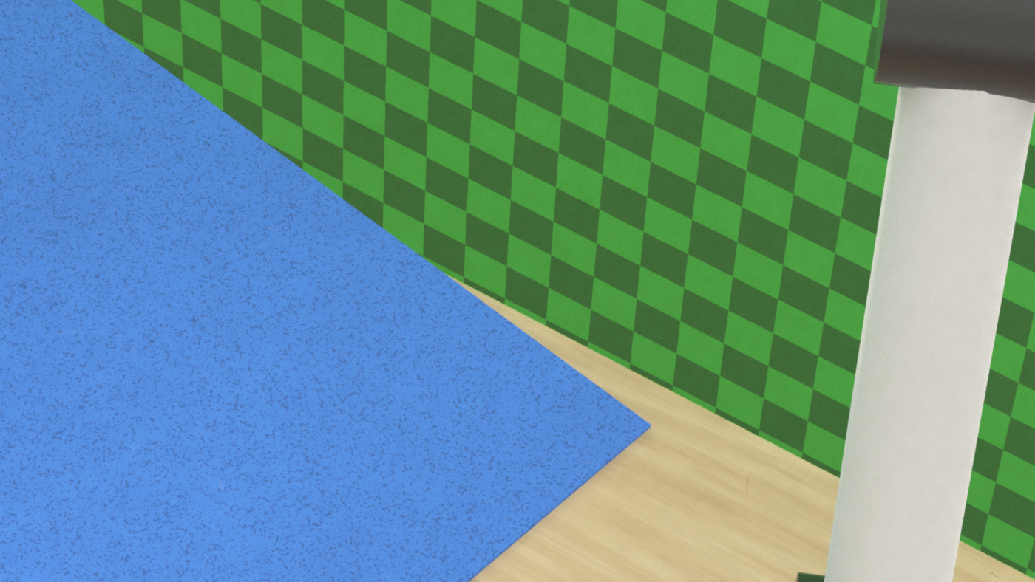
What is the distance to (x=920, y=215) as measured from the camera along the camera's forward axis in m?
1.52

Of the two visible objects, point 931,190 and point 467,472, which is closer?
point 931,190

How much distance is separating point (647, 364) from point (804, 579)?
2.917ft

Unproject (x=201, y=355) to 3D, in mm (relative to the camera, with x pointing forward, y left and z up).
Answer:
(1936, 164, -34)

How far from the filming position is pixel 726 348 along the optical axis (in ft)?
8.19

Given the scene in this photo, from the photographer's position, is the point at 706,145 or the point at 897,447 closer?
the point at 897,447

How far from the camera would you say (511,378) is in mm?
1934

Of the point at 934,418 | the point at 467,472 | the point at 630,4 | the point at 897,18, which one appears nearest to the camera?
the point at 897,18

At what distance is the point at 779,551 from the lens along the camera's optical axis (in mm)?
1872

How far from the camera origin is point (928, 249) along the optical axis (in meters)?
1.53

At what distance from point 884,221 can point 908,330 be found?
0.05m

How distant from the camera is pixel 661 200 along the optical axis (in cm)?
243.1

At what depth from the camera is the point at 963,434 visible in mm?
1589

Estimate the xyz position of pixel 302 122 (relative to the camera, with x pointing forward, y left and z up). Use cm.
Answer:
(260.1, 15.0, 11.8)

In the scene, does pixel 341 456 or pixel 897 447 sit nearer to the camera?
pixel 897 447

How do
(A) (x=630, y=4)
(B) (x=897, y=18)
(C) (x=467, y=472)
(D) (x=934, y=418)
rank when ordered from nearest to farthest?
(B) (x=897, y=18), (D) (x=934, y=418), (C) (x=467, y=472), (A) (x=630, y=4)

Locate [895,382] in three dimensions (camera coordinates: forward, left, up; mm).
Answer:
(1571, -160, -39)

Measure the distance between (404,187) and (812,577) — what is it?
953 millimetres

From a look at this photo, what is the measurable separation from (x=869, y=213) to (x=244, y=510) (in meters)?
0.60

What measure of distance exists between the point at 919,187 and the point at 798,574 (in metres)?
0.23

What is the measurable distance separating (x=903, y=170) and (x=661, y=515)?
404 mm

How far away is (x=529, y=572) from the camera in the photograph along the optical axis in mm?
1857

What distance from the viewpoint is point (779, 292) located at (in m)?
2.42
